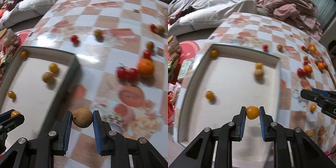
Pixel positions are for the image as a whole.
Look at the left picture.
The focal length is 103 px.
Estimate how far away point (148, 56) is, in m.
0.171
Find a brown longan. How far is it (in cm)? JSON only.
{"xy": [82, 120], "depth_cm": 10.8}
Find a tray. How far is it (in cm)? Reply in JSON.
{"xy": [31, 94], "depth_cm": 23.1}
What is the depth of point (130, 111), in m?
0.168
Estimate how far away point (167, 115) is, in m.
0.141
